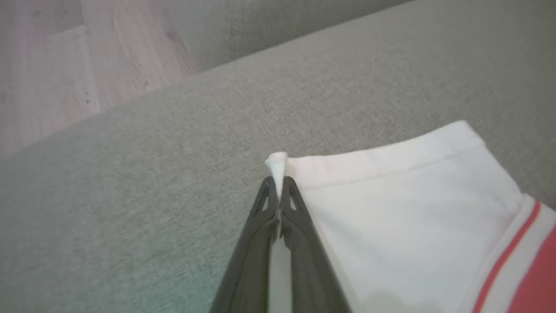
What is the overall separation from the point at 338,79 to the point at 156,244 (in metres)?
0.16

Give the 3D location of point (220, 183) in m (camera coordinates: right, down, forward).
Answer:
(-0.032, 0.010, 0.120)

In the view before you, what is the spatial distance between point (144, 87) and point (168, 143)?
57.7cm

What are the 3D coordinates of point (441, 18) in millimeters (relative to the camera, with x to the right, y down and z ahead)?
(162, -145, 200)

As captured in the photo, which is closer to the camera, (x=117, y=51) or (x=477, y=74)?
(x=477, y=74)

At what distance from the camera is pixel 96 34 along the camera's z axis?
2.100ft

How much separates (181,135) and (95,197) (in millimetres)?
59

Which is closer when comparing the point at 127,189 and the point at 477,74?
the point at 127,189

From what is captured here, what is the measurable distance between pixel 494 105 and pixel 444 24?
0.10m

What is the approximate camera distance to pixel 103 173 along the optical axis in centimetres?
12.4

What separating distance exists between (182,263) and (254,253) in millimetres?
57

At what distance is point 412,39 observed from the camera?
0.592 feet

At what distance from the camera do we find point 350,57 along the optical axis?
16.9 cm

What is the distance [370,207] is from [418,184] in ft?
0.11

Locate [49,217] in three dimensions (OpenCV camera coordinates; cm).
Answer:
(-12.7, 2.9, 11.2)

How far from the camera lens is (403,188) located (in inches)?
4.66

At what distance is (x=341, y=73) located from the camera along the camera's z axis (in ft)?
0.52

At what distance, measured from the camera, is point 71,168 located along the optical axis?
0.13 meters

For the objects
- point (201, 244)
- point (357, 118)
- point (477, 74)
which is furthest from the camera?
point (477, 74)

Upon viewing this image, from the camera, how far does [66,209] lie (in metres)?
0.11

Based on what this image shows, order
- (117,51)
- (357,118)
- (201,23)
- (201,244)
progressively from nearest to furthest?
(201,244)
(357,118)
(201,23)
(117,51)

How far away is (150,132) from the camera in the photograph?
137 millimetres
